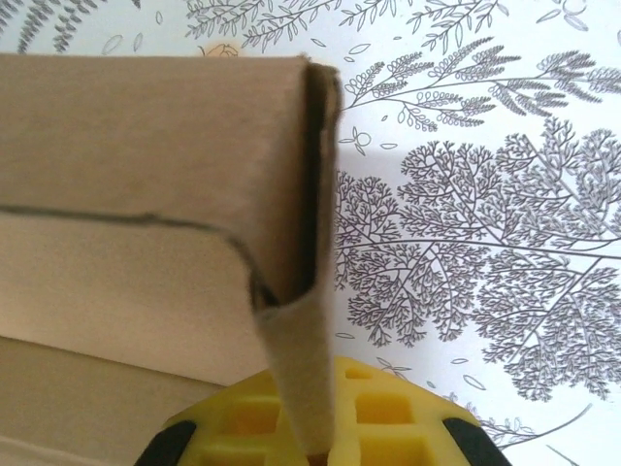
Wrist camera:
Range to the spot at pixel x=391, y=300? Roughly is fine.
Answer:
153 millimeters
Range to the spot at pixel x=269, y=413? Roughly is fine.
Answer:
72 millimeters
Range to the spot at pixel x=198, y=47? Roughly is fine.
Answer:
174 millimeters
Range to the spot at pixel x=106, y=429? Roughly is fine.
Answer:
143 millimeters
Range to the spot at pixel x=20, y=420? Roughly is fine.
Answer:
143 millimeters
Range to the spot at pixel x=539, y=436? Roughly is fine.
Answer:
142 millimeters
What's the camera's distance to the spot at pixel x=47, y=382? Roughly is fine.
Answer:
146 millimeters
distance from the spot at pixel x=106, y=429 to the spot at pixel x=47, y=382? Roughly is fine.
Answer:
30 millimeters
